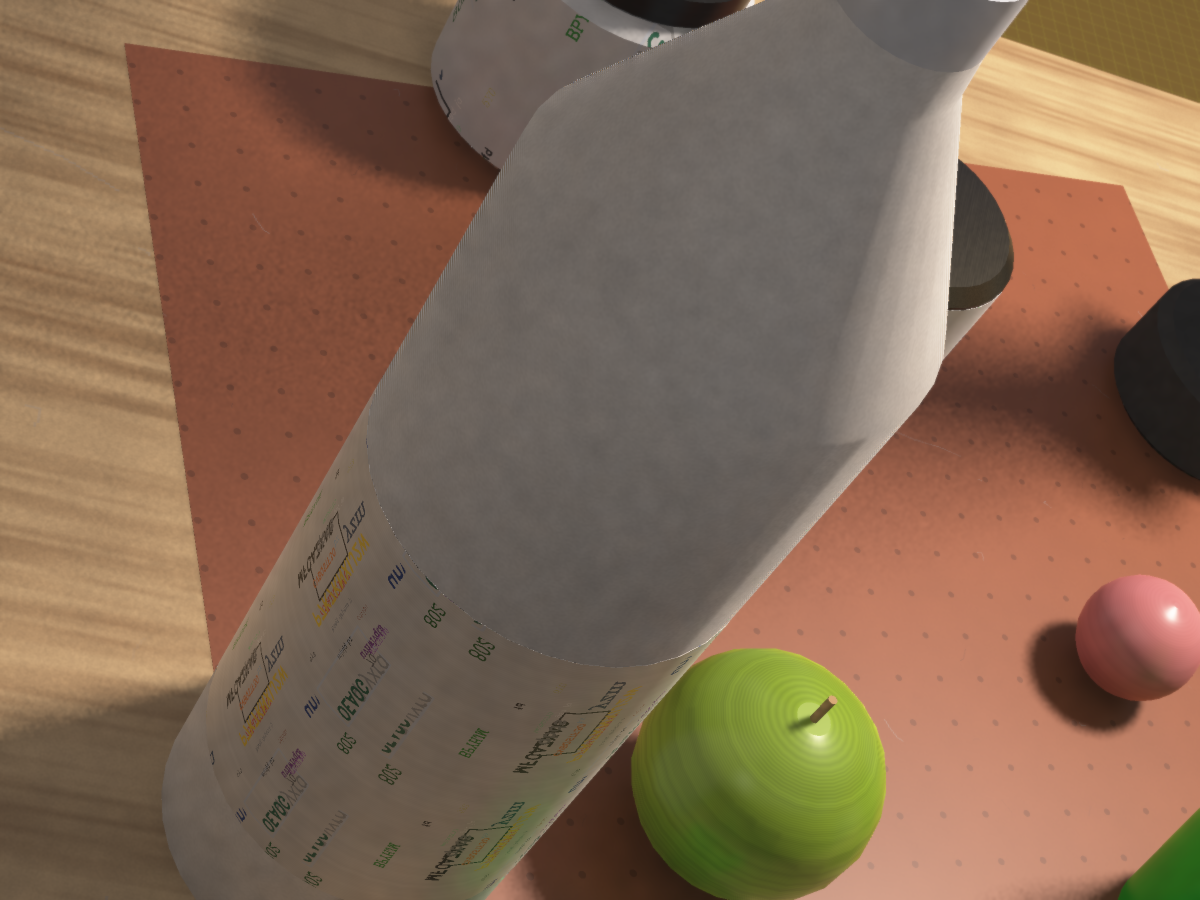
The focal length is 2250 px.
(1) Find the depth of the ball at (1139, 637).
Solution: 0.692m.
(2) distance from camera to point (1141, 705)?
Solution: 0.723m.
(3) Looking at this photo, what's the depth of point (553, 104)?
Solution: 0.405m.
(4) How far from the camera would you say point (1169, 883) is?
Solution: 0.642m.
(5) Give me the range from the camera to point (743, 830).
Solution: 0.570m.
